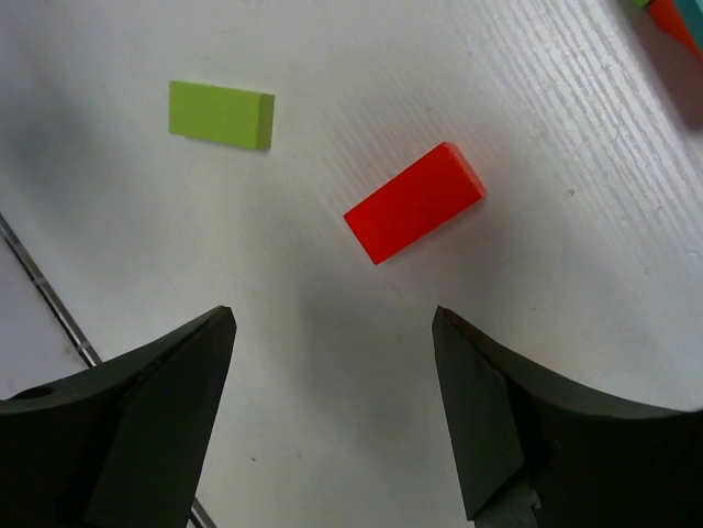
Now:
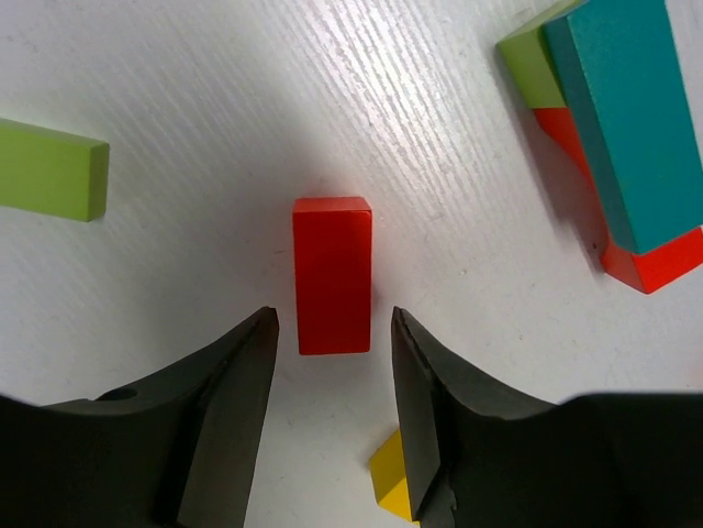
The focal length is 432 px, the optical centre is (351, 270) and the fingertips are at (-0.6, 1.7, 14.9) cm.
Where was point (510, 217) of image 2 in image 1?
[623, 131]
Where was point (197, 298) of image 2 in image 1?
[327, 216]
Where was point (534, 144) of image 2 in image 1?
[650, 47]
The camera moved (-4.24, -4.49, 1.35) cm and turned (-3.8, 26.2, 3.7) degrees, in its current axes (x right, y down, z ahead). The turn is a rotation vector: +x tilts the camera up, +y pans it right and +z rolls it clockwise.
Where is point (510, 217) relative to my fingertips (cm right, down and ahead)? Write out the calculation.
Same point in image 1: (623, 131)
Lens distortion: small
Corrected for the turn = (623, 131) rotated by (3.8, -26.2, -3.7) degrees = (391, 112)
Disparity in x = 391 − 510 = -119 px
Pixels from centre = 391 − 351 = 40 px
Depth = (focal length × move right − pixels from centre × move ahead) / disparity = (432 × (-4.24) − 40 × 1.35) / (-119) = (-1831.68 − 54) / (-119) = -1885.68 / (-119) = 15.8 cm
Right of the camera = (x − centre x) × depth / focal length = (510 − 351) × 15.8 / 432 = 5.8 cm
Down from the camera = (y − centre y) × depth / focal length = (217 − 270) × 15.8 / 432 = -1.9 cm
From the fingertips = (right, down, depth) − fingertips = (5.8, -1.9, 15.8) − (-0.6, 1.7, 14.9) = (6.4, -3.6, 0.9) cm
Is that point where the fingertips would close? no
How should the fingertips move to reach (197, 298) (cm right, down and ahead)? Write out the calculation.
Same point in image 1: (327, 216)
Lens distortion: small
Corrected for the turn = (327, 216) rotated by (3.8, -26.2, -3.7) degrees = (101, 185)
Disparity in y = 185 − 298 = -113 px
Pixels from centre = 185 − 270 = -85 px
Depth = (focal length × move down − pixels from centre × move ahead) / disparity = (432 × (-4.49) − (-85) × 1.35) / (-113) = (-1939.68 − (-114.75)) / (-113) = -1824.93 / (-113) = 16.1 cm
Right of the camera = (x − centre x) × depth / focal length = (197 − 351) × 16.1 / 432 = -5.7 cm
Down from the camera = (y − centre y) × depth / focal length = (298 − 270) × 16.1 / 432 = 1.0 cm
From the fingertips = (right, down, depth) − fingertips = (-5.7, 1.0, 16.1) − (-0.6, 1.7, 14.9) = (-5.1, -0.7, 1.2) cm
Is that point where the fingertips would close? no
